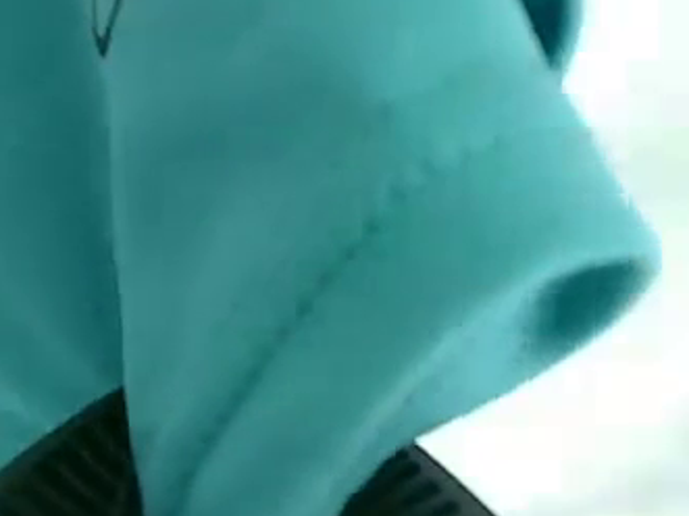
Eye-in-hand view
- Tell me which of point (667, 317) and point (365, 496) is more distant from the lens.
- Point (667, 317), I'd say.
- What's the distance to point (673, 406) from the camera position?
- Looks like 25.3cm.
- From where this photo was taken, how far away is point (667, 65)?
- I'd say 23.2cm.
